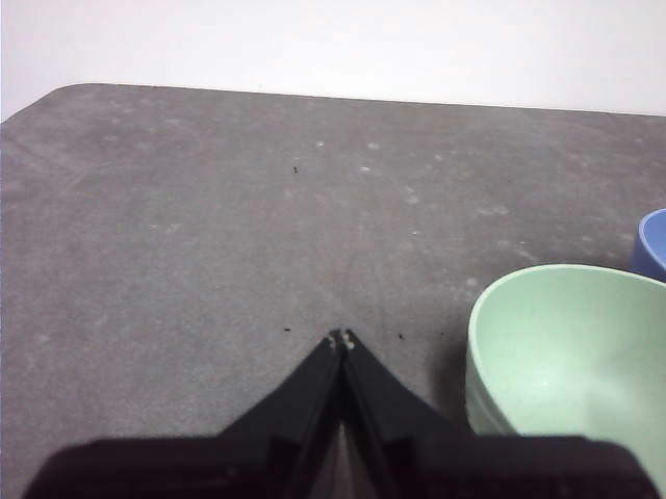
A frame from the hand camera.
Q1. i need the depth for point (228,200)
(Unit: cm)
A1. 44.8 cm

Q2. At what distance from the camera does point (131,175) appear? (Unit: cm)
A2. 47.6 cm

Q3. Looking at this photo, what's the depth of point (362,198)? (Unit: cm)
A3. 47.4 cm

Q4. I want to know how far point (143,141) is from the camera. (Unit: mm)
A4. 552 mm

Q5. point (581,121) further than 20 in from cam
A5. yep

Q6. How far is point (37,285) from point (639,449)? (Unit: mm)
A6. 374 mm

